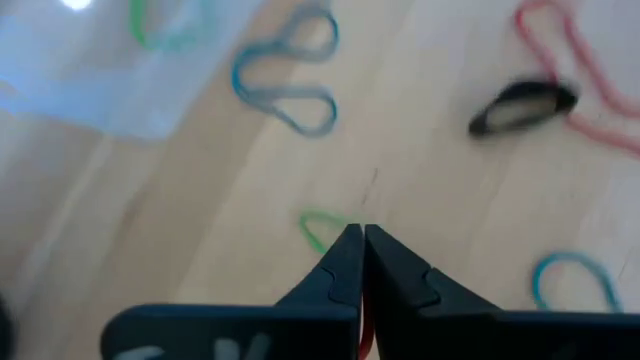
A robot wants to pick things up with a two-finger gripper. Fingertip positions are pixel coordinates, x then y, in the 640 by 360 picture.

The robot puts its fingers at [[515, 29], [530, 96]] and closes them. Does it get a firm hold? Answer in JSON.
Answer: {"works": false, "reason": "finger_hits_object"}

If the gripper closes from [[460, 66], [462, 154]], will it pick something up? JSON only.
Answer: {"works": false, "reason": "misses"}

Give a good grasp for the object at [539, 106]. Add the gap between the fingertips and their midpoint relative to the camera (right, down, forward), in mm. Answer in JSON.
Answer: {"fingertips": [[502, 73], [525, 143]], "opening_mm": 43, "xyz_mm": [109, -43, 183]}

